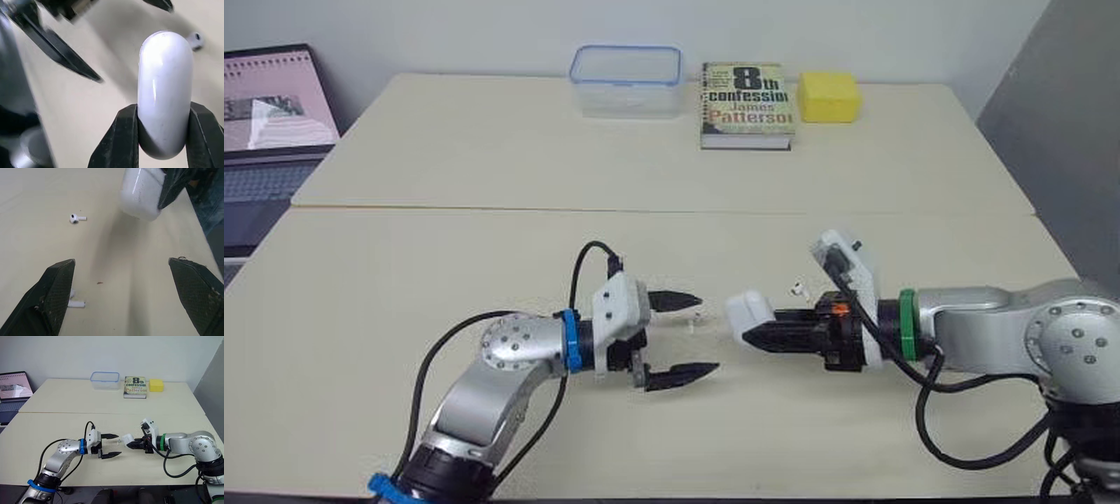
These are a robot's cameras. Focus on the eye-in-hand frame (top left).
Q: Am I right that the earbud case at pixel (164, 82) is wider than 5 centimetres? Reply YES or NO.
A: NO
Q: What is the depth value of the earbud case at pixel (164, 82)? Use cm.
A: 7 centimetres
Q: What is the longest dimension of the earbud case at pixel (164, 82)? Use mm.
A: 49 millimetres
